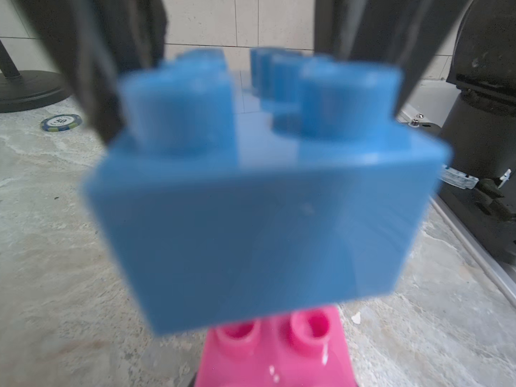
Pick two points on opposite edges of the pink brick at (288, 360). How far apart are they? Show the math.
Physical size ≈ 2.6 cm
Opposite edges: (201, 360), (349, 360)
Apparent size = 349 − 201 = 148 px
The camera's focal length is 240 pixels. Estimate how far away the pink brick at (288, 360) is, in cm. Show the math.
Depth = focal length × physical size / apparent size = 240 × 2.6 / 148 = 4.2 cm
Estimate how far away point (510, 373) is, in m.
0.117
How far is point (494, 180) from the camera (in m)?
0.208
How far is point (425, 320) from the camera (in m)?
0.133
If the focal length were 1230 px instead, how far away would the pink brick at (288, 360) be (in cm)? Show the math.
Depth = focal length × physical size / apparent size = 1230 × 2.6 / 148 = 21.6 cm
